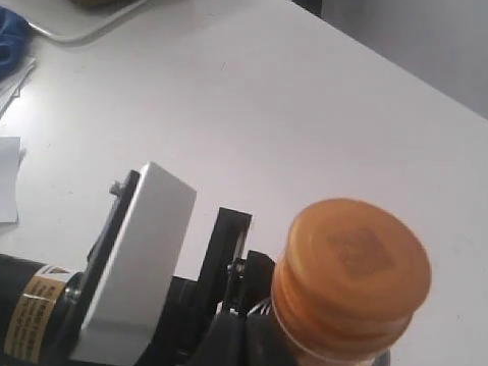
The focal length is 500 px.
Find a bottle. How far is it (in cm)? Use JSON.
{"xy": [351, 272], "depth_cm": 13.2}
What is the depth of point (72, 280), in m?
0.242
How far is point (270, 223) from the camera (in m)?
0.457
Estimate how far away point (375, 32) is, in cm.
116.4
